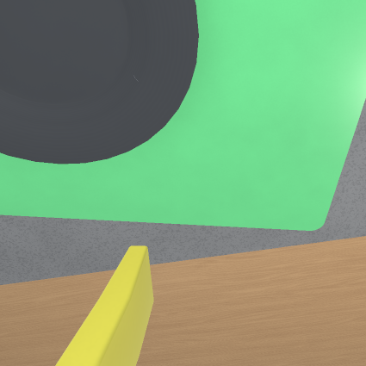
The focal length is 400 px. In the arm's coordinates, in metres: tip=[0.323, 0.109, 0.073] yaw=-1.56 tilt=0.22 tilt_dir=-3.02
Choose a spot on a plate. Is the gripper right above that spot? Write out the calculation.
Plate: at (40, 46)
Going straight down, the gripper lands at: (249, 31)
Error right in the picture ≈ -0.120 m
Error up in the picture ≈ -0.008 m
Picture right, in the arm's axes = (cos(yaw), sin(yaw)) = (cos(-1.56), sin(-1.56)) = (0.011, -1.000)
Picture up, in the arm's axes = (-sin(yaw), cos(yaw)) = (1.000, 0.011)
Move = error right * picture right + error up * picture up = -0.120 * (0.011, -1.000) + (-0.008) * (1.000, 0.011) = (-0.009, 0.120) m
New position = tip + move = (0.323, 0.109) + (-0.009, 0.120) = (0.314, 0.229) m
Distance to move = sqrt((-0.009)^2 + 0.120^2) = 0.120 m
Lined up (within 0.02 m)? 0.120 >= 0.02, so no
